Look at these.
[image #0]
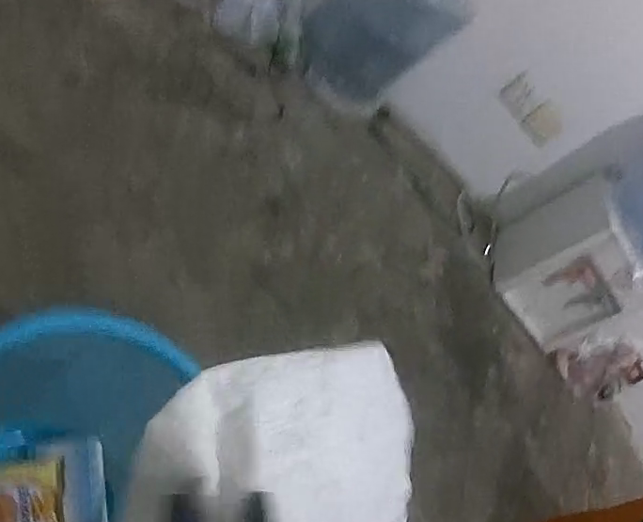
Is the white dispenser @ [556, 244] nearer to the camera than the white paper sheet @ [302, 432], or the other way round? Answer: the white paper sheet
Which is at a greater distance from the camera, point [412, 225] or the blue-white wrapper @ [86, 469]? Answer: point [412, 225]
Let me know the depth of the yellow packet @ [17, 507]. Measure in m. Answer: 0.409 meters
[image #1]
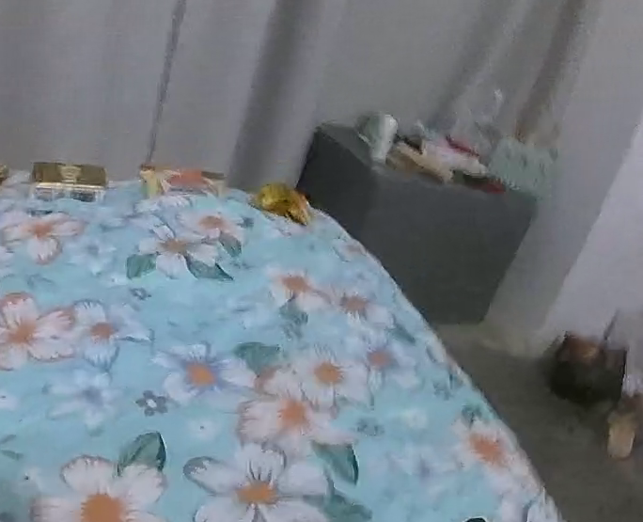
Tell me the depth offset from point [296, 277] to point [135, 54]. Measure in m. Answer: 0.627 meters
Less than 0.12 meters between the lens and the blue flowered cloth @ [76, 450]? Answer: no
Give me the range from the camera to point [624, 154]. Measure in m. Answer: 1.396 meters
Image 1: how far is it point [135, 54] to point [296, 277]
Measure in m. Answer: 0.848 meters
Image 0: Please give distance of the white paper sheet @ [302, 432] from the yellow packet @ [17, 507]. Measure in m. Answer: 0.406 meters
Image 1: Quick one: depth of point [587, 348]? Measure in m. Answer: 1.519 meters
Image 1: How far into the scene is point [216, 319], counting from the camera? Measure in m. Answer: 0.395 meters
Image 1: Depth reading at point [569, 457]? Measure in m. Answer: 1.266 meters
